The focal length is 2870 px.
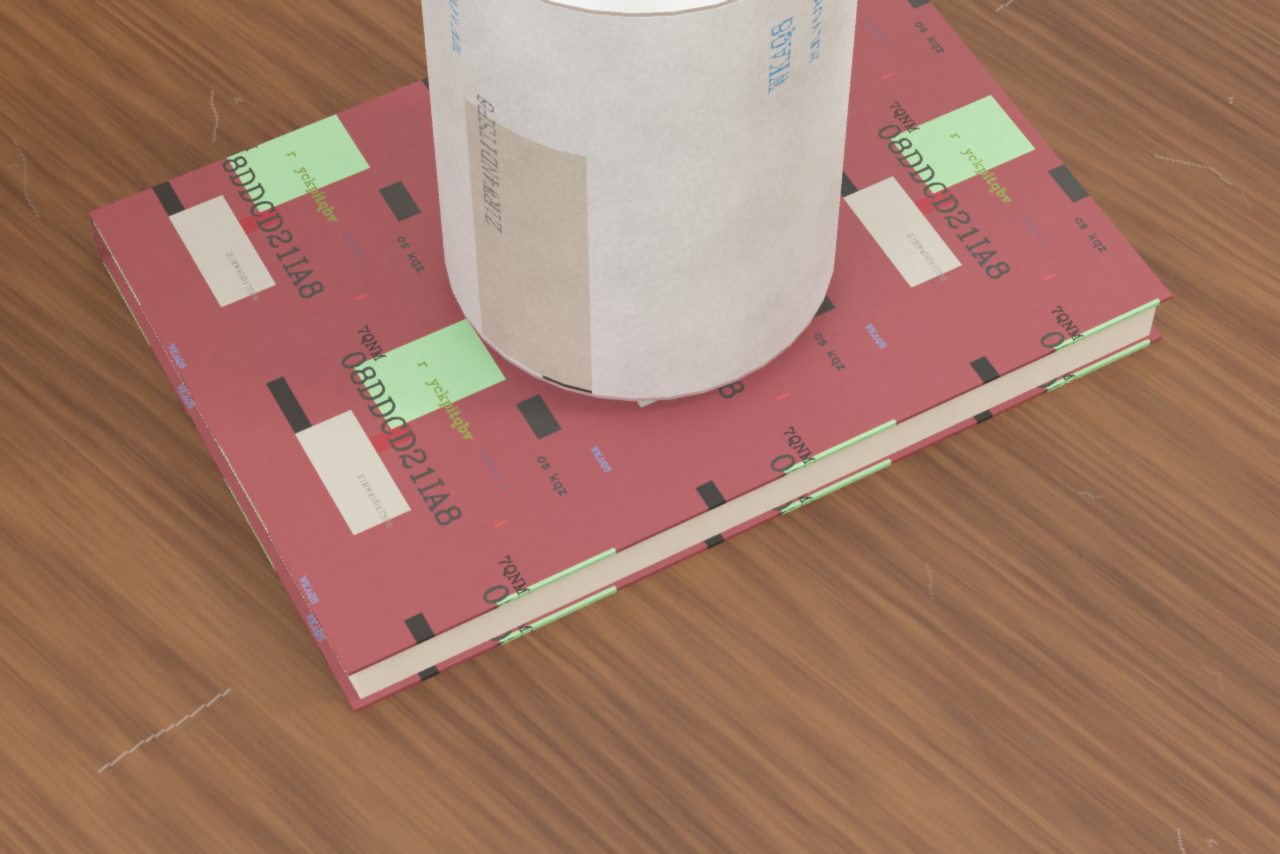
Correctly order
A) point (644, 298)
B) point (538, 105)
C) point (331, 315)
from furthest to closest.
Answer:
point (331, 315)
point (644, 298)
point (538, 105)

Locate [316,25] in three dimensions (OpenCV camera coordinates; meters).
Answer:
(-0.068, -0.084, 0.602)

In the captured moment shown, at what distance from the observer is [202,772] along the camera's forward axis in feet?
1.64

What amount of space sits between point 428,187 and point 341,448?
63mm

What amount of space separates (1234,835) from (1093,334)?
0.329 feet

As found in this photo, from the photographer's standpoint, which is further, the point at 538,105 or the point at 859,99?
the point at 859,99

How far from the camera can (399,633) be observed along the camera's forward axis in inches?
19.70

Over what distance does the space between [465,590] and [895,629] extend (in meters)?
0.08

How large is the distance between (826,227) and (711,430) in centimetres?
4.3

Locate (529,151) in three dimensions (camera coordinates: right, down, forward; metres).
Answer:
(-0.018, -0.045, 0.474)

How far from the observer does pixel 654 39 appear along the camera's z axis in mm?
445

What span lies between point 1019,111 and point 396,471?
147mm

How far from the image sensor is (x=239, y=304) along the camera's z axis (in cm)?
54.2

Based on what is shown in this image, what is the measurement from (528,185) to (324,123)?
9.8cm

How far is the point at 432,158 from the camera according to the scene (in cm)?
56.3

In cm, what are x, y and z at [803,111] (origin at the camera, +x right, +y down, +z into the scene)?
(2.7, -5.2, 47.7)

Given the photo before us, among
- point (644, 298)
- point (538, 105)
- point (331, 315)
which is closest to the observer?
point (538, 105)

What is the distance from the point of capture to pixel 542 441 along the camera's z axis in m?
0.52

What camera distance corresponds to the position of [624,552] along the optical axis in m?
0.52

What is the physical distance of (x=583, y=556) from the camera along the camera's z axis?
0.51 metres

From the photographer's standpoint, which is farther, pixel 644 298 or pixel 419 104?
pixel 419 104

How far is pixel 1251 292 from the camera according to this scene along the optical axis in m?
0.56
